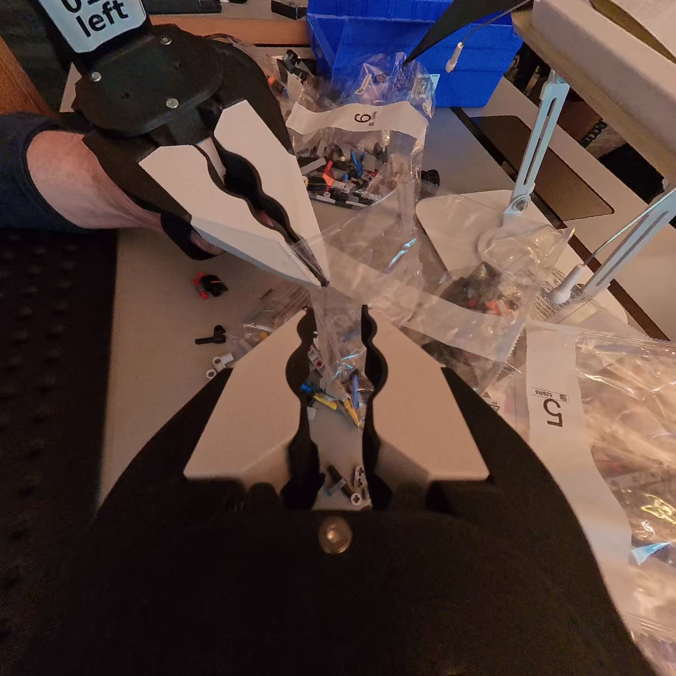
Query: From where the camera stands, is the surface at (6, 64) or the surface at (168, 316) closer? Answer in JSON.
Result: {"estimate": "surface at (168, 316)"}
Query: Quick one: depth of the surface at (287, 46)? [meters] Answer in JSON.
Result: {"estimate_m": 0.542}
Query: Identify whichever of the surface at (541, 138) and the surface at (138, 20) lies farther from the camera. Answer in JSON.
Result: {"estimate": "surface at (541, 138)"}
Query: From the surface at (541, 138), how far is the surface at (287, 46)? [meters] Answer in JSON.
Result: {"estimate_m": 0.536}
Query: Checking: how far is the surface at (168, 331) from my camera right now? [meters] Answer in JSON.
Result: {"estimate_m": 0.247}
